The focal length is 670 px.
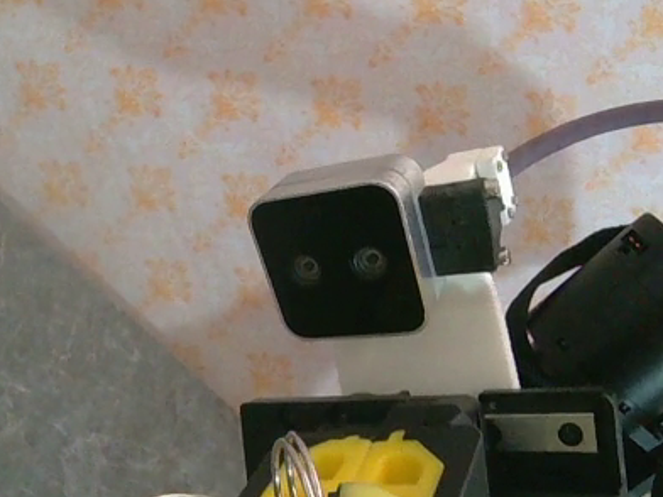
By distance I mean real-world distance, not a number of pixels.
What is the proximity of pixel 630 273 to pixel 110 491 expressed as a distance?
0.40 m

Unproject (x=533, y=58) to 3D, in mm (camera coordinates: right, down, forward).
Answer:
(175, -164, 585)

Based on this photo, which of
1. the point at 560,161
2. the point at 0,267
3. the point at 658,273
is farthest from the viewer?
the point at 560,161

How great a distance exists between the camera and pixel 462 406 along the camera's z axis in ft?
0.53

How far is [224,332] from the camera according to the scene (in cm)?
69.2

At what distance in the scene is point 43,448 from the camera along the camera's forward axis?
461 mm

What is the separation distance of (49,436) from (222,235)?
0.863ft

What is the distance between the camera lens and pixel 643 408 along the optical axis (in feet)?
0.73

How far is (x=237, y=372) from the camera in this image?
702 mm

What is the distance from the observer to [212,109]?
0.64 metres

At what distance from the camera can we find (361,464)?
0.462 ft

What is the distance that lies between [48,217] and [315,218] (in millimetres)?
591

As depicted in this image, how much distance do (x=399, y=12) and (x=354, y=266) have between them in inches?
18.52

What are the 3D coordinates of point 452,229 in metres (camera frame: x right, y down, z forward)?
(0.031, -0.005, 0.171)

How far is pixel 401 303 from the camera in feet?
0.57

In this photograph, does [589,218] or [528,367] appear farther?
[589,218]

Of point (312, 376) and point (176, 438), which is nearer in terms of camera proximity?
point (176, 438)

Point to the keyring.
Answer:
(291,474)
